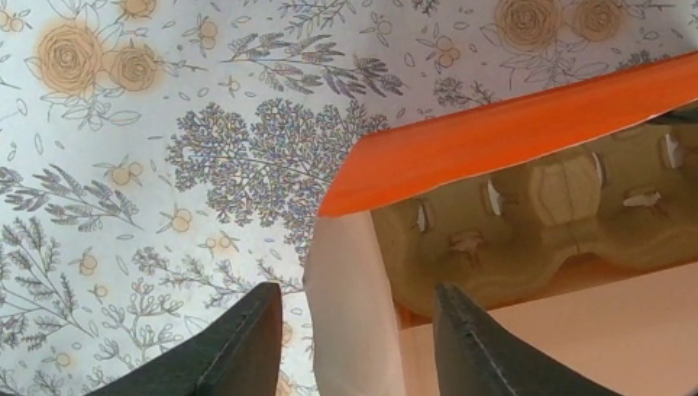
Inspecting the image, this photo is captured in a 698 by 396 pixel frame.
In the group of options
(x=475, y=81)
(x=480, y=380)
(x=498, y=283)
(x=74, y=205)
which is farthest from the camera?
(x=74, y=205)

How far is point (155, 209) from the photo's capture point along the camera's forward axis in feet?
1.306

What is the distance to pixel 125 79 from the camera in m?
0.389

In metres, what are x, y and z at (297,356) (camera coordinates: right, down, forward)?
(-0.033, 0.103, 0.404)

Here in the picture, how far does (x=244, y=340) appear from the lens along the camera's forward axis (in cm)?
10.3

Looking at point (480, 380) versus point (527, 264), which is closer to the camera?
point (480, 380)

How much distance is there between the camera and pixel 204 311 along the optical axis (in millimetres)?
404

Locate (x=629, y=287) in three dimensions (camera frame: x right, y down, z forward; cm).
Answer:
(15.1, 4.8, 32.8)

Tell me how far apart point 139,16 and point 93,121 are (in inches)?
2.79

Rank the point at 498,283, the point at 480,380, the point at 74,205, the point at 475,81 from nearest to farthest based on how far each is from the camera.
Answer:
the point at 480,380
the point at 498,283
the point at 475,81
the point at 74,205

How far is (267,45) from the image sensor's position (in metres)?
0.381

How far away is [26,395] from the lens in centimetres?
42.0

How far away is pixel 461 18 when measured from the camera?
37.0 centimetres

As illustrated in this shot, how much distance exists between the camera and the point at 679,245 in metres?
0.338

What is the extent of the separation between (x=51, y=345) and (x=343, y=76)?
0.261 metres

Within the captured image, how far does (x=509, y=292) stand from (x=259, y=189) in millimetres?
163

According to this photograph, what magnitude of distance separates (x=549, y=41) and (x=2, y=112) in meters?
0.341

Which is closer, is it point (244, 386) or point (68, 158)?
point (244, 386)

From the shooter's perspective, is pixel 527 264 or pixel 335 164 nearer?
pixel 527 264

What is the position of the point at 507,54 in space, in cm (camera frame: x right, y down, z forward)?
(9.5, -8.6, 37.1)

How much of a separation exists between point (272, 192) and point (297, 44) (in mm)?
91

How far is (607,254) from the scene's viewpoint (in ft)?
1.113

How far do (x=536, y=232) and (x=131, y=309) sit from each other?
26.0 cm
